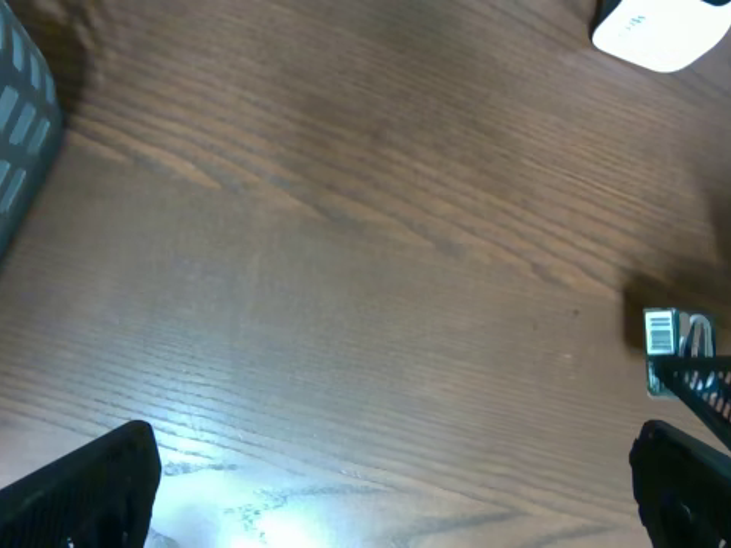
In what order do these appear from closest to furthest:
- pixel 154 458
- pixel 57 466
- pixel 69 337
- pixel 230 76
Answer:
pixel 57 466 < pixel 154 458 < pixel 69 337 < pixel 230 76

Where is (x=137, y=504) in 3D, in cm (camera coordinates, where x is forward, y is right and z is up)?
(9.4, -4.3, -4.3)

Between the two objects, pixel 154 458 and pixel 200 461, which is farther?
pixel 200 461

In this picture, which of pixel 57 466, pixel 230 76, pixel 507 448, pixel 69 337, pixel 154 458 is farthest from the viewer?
pixel 507 448

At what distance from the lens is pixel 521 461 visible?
38.0 cm

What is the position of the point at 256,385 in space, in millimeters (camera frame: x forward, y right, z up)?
(348, -75, -78)

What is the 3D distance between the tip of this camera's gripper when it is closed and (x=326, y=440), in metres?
0.275

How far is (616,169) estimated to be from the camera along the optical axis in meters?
0.402

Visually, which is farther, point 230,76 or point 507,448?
point 507,448

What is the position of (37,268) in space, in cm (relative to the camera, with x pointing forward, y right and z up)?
(32.8, -21.1, 0.4)

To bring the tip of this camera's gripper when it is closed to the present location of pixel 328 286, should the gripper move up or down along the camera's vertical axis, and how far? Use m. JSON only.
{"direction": "up", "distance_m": 0.025}

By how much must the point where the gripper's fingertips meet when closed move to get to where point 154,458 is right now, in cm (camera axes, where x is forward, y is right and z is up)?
(0.7, -4.7, -0.3)

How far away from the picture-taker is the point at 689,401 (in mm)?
316

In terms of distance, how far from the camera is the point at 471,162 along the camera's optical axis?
380 mm

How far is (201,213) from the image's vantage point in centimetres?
34.6

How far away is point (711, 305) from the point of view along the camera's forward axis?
414mm

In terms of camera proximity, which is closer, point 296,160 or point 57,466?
point 57,466

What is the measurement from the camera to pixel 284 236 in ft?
1.163

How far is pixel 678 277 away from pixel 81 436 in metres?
0.472

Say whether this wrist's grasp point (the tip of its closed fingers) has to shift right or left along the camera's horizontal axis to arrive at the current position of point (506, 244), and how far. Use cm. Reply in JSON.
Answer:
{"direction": "right", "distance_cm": 10.7}

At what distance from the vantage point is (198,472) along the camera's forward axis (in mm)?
340

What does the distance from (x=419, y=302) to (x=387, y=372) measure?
0.057 m

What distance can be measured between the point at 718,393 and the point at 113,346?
1.301ft

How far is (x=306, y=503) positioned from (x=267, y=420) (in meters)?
0.066

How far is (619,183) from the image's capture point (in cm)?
40.2

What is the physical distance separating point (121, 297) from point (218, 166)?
10.9 cm

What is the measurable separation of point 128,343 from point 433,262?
218 mm
